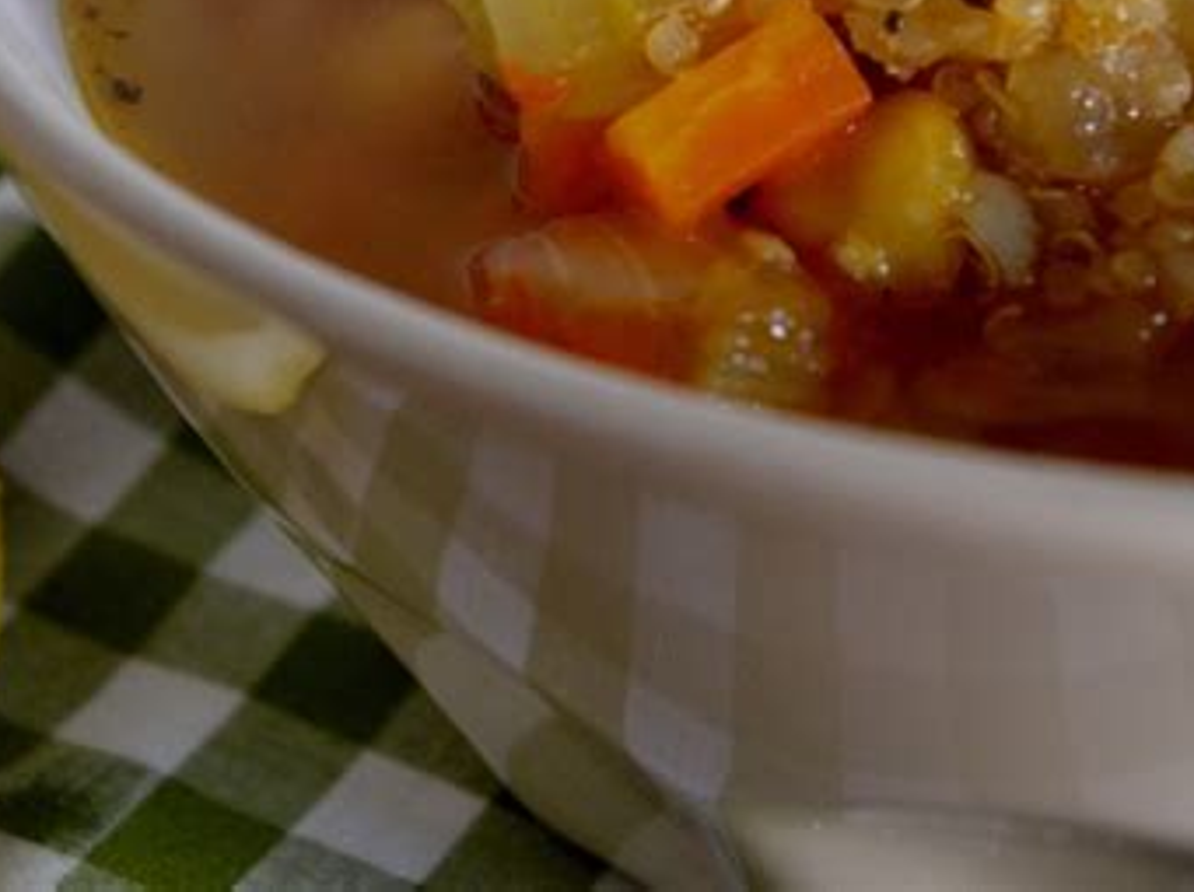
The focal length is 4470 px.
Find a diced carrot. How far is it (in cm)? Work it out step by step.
Position in the image: (737, 117)
Endpoints: (621, 190), (842, 47)
Size in the image = sqrt((842 - 621)^2 + (190 - 47)^2) = 263 px
Physical size ≈ 1.3 cm
Depth = focal length * physical size / size in the image = 4470 * 1.3 / 263 = 22.1 cm
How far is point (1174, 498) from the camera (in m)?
0.185
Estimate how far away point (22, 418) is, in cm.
28.0
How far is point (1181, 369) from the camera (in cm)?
21.9
